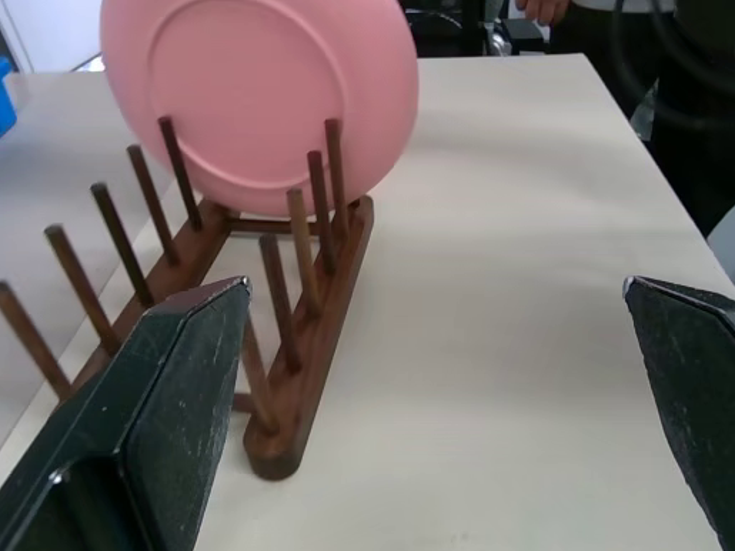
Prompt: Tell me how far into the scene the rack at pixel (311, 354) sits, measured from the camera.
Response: 29.2 cm

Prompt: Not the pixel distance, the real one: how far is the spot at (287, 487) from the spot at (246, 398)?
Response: 4.7 cm

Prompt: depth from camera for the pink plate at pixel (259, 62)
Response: 31.1 cm

